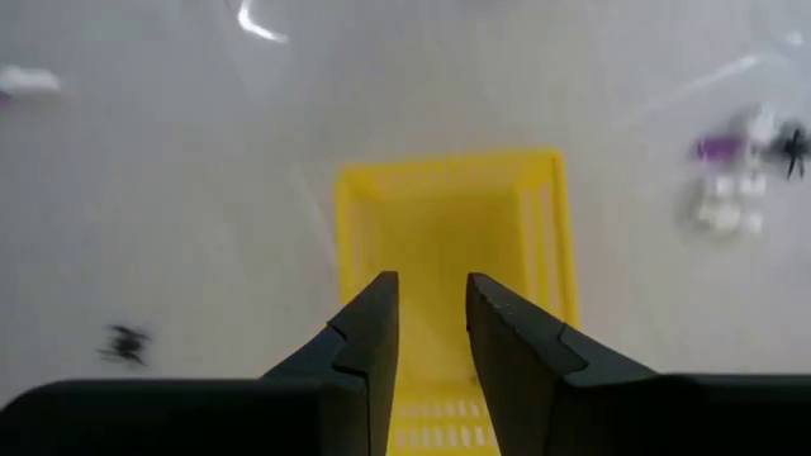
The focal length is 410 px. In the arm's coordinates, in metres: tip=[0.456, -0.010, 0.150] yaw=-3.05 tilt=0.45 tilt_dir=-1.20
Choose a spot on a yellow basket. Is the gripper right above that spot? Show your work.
Yellow basket: at (444, 219)
Spot straight below the gripper: (452, 271)
Offset right in the picture: about -0.005 m
Offset up in the picture: about 0.032 m
Picture right, in the arm's axes = (cos(yaw), sin(yaw)) = (cos(-3.05), sin(-3.05)) = (-0.996, -0.091)
Picture up, in the arm's axes = (-sin(yaw), cos(yaw)) = (0.091, -0.996)
Move = offset right * picture right + offset up * picture up = -0.005 * (-0.996, -0.091) + 0.032 * (0.091, -0.996) = (0.008, -0.031) m
Target = tip + move = (0.456, -0.010) + (0.008, -0.031) = (0.464, -0.041) m
Distance to move = sqrt(0.008^2 + (-0.031)^2) = 0.032 m
Lined up (within 0.02 m)? 0.032 >= 0.02, so no
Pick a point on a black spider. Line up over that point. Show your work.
Black spider: at (128, 341)
Spot straight below the gripper: (452, 271)
Offset right in the picture: about -0.211 m
Offset up in the picture: about -0.047 m
Picture right, in the arm's axes = (cos(yaw), sin(yaw)) = (cos(-3.05), sin(-3.05)) = (-0.996, -0.091)
Picture up, in the arm's axes = (-sin(yaw), cos(yaw)) = (0.091, -0.996)
Move = offset right * picture right + offset up * picture up = -0.211 * (-0.996, -0.091) + (-0.047) * (0.091, -0.996) = (0.206, 0.066) m
Target = tip + move = (0.456, -0.010) + (0.206, 0.066) = (0.662, 0.056) m
Distance to move = sqrt(0.206^2 + 0.066^2) = 0.216 m
Already lined up (within 0.02 m)? 0.216 >= 0.02, so no
